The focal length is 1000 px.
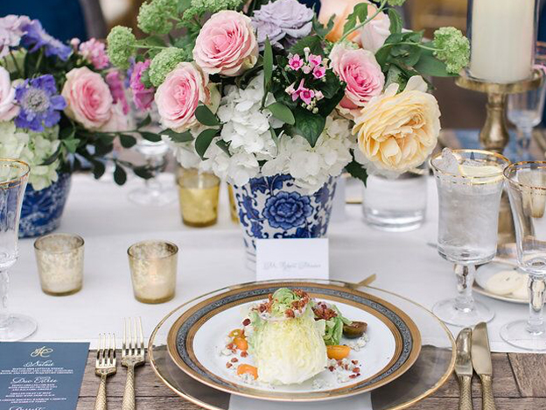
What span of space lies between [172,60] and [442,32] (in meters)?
0.34

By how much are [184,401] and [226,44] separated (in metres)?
0.42

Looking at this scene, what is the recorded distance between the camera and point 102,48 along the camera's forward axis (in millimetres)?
1503

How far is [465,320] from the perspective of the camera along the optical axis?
1247 millimetres

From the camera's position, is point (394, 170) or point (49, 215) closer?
point (394, 170)

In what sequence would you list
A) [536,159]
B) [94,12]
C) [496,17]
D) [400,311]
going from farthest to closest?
[94,12] > [536,159] > [496,17] > [400,311]

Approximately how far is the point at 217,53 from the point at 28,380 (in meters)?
0.43

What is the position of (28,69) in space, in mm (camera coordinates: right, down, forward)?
(-350, -194, 1439)

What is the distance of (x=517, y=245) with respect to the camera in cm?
118

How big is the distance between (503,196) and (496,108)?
0.55 feet

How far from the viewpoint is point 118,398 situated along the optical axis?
3.58 feet

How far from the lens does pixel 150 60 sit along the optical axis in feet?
4.30

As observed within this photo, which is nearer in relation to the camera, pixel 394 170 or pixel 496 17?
pixel 394 170

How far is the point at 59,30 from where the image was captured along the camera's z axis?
2.29 meters

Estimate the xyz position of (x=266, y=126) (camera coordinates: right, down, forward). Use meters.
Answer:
(-0.01, -0.09, 1.20)

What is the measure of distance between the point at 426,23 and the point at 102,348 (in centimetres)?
349

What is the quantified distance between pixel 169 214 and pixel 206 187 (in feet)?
0.40

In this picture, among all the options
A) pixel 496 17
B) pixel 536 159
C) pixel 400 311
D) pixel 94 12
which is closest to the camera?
pixel 400 311

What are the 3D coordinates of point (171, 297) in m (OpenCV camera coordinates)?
(-0.13, 0.12, 1.32)

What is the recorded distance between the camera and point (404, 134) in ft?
3.85

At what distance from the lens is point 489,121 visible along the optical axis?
1.51m

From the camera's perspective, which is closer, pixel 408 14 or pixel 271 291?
pixel 271 291

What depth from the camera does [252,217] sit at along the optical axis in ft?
4.43
